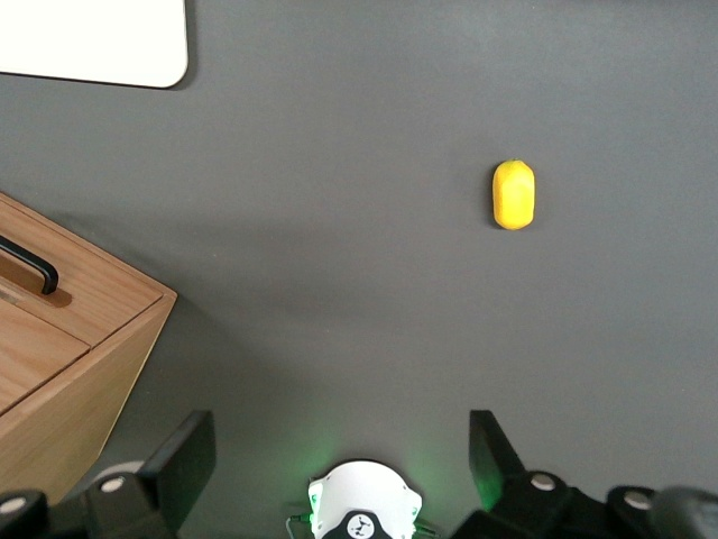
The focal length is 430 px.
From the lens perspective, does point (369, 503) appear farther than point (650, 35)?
Yes

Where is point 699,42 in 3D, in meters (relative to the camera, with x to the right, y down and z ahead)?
(0.361, -0.245, 0.462)

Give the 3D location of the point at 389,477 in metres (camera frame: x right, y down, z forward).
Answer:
(0.041, 0.329, 0.681)

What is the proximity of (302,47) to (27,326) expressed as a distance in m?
0.413

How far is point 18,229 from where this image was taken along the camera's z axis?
533 mm

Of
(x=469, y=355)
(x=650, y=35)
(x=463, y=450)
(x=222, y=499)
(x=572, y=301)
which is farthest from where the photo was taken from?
(x=222, y=499)

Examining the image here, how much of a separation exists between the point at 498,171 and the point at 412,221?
11.9 centimetres

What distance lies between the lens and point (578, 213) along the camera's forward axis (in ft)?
1.747

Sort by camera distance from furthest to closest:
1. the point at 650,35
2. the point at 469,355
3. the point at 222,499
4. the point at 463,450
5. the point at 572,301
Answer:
the point at 222,499 → the point at 463,450 → the point at 469,355 → the point at 572,301 → the point at 650,35

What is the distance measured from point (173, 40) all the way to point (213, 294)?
31.8cm

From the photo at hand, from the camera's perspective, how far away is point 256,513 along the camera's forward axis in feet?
2.437

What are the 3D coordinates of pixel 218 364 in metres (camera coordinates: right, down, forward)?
(-0.217, 0.140, 0.642)

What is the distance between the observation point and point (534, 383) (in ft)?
2.032

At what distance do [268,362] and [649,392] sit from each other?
55.0 centimetres

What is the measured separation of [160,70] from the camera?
503 millimetres

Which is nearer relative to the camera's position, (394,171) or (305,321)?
(394,171)

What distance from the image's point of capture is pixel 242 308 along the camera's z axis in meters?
0.607

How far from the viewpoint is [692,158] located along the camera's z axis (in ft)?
1.649

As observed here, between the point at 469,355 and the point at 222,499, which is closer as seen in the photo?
the point at 469,355

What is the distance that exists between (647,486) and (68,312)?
84.8 cm

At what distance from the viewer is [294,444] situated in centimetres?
68.4

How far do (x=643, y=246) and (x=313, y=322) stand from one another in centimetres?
44.1

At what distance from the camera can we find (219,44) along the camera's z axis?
0.493m
